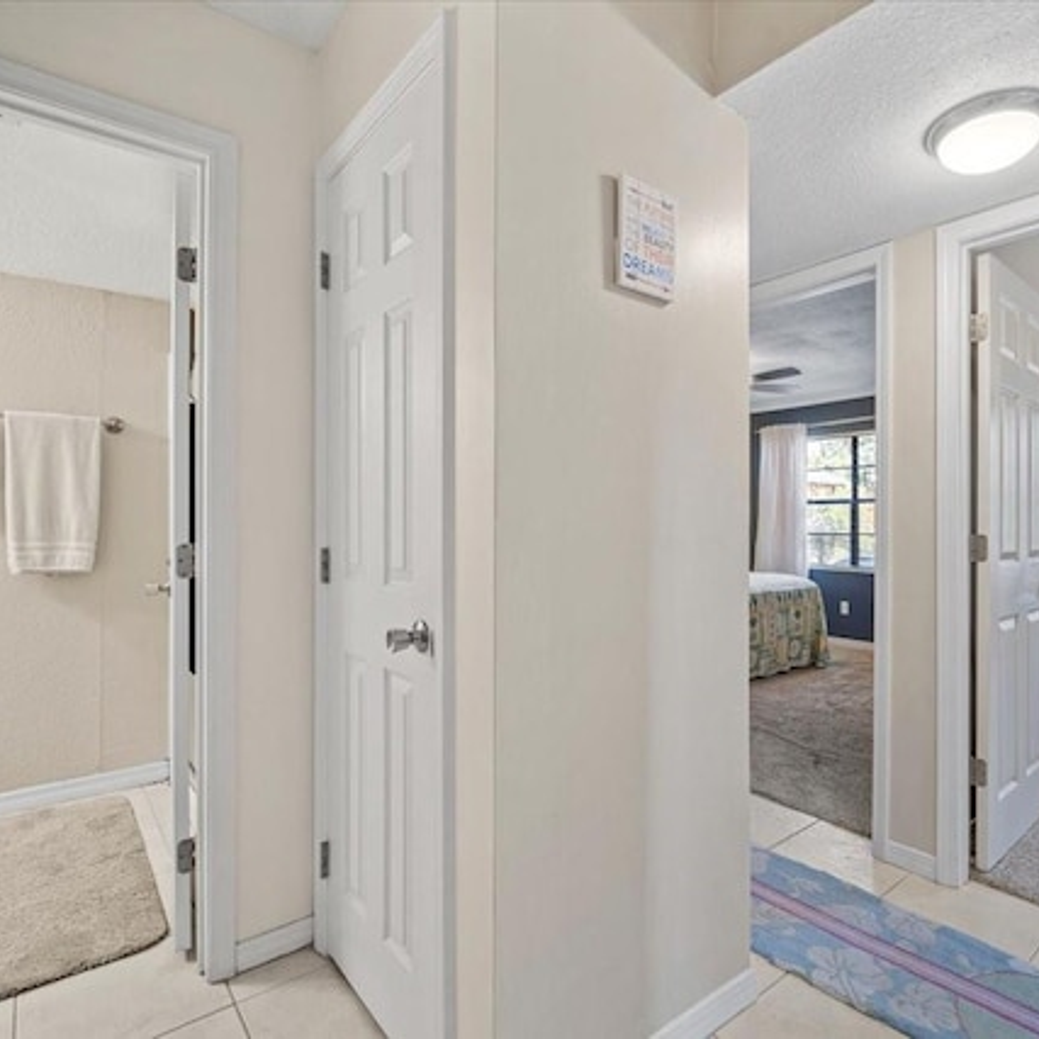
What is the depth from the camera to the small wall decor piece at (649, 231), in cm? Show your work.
Edges: (646, 184), (646, 296)
Physical size parallel to the image plane: about 23.1 cm
Size in pixels = 296 - 184 = 112 px
Focal length: about 670 px
Depth = focal length * physical size / size in pixels = 670 * 23.1 / 112 = 138.2 cm
